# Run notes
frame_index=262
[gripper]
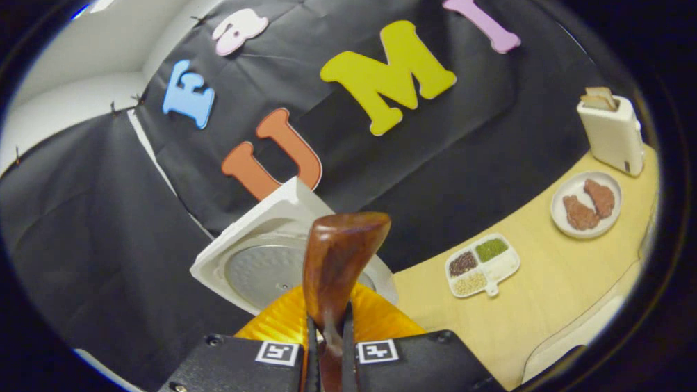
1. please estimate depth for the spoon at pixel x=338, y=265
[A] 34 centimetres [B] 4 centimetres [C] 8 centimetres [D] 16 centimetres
C
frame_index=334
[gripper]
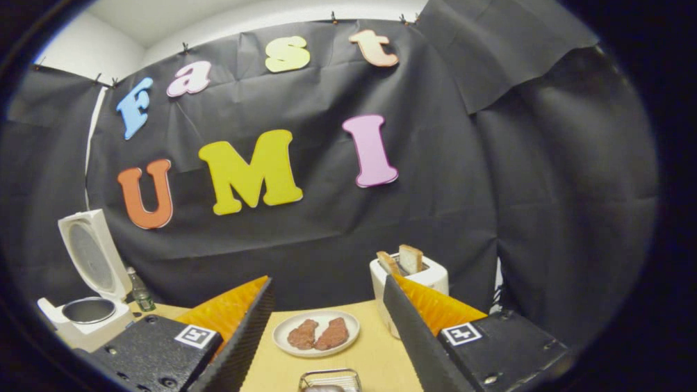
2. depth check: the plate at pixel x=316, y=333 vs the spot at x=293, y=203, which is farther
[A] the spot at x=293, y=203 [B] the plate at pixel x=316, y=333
A
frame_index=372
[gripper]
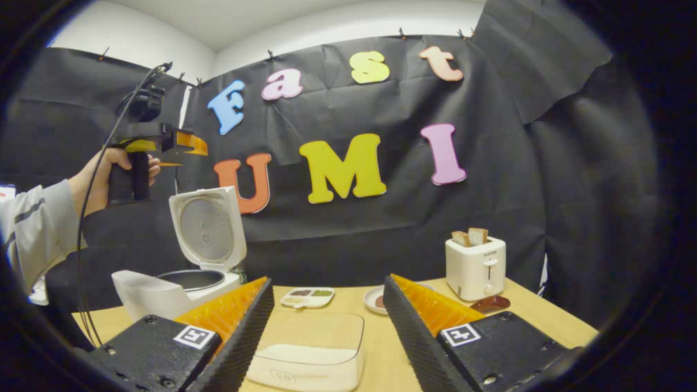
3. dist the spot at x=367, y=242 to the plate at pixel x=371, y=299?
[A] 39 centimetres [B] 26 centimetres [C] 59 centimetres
A
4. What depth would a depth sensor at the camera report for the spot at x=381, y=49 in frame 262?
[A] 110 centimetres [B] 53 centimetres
B
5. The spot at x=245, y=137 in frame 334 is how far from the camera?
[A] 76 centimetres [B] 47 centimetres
A
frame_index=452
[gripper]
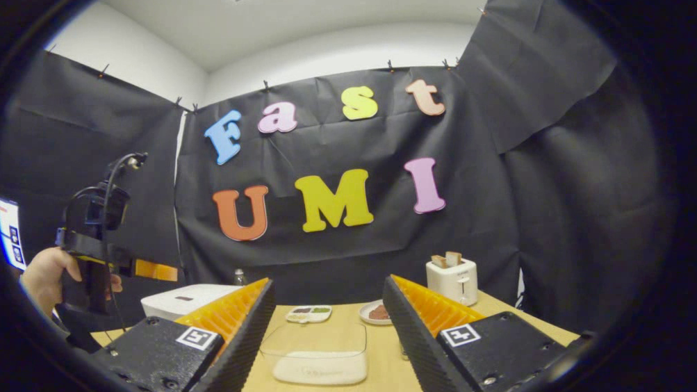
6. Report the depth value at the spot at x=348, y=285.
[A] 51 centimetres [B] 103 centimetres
B
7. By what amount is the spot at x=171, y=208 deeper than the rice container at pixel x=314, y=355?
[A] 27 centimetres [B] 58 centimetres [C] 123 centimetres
B
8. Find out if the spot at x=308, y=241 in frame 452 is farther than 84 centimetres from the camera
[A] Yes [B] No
A
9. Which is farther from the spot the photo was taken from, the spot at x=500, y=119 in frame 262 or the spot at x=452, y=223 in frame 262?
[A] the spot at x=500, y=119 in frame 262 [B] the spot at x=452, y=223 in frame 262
B
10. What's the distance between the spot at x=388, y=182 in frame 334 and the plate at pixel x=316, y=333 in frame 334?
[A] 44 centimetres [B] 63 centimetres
B
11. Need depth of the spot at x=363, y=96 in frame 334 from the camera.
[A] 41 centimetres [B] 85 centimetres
B
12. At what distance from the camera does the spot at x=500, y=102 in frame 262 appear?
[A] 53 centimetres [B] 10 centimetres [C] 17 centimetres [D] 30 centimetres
A
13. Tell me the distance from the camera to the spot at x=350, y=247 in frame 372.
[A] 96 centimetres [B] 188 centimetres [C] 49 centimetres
A
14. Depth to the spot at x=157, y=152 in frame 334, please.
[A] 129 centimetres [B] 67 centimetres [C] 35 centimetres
B
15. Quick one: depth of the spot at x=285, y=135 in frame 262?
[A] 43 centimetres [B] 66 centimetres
B
